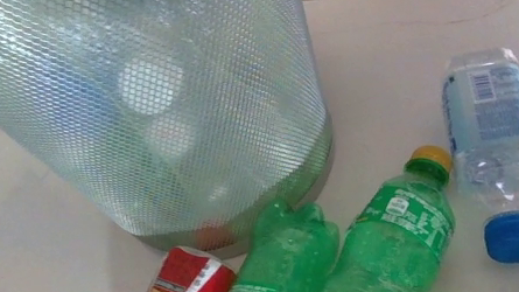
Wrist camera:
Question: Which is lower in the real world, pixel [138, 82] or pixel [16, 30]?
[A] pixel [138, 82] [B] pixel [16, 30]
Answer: A

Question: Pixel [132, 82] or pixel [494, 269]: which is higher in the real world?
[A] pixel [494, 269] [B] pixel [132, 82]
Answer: B

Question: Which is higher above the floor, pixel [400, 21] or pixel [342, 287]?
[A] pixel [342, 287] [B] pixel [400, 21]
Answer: A

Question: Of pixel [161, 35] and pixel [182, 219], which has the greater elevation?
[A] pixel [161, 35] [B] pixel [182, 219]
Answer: A

